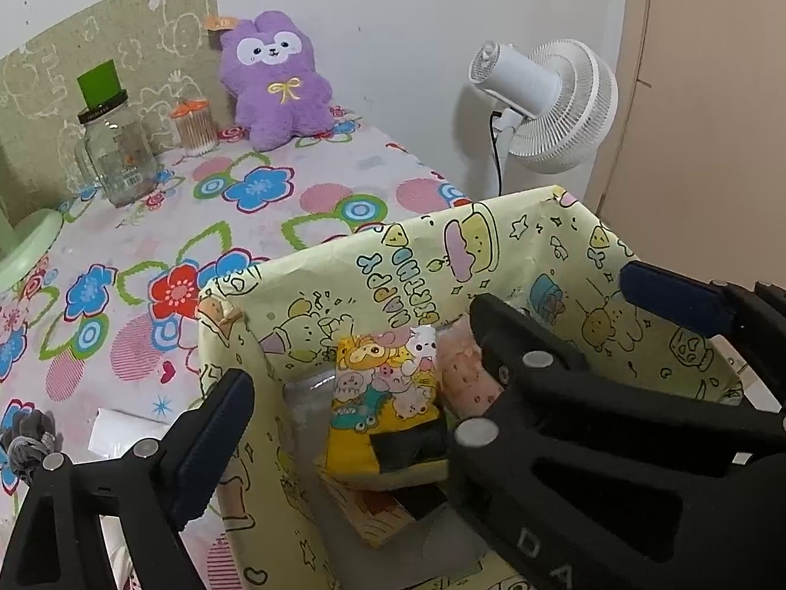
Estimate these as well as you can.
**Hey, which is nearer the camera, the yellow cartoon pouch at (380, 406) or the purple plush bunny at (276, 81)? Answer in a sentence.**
In the comparison between the yellow cartoon pouch at (380, 406) and the purple plush bunny at (276, 81), the closer to the camera is the yellow cartoon pouch.

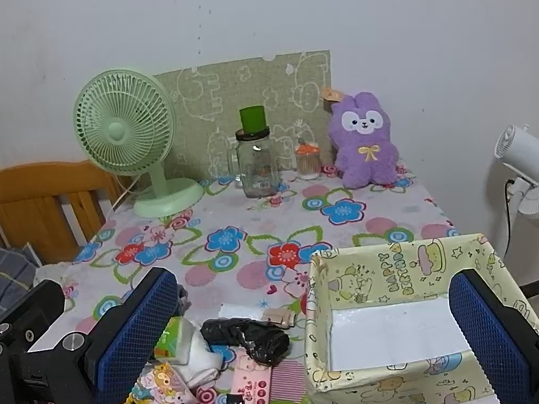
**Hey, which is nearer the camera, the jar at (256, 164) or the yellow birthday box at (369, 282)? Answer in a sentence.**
In the comparison between the jar at (256, 164) and the yellow birthday box at (369, 282), the closer to the camera is the yellow birthday box.

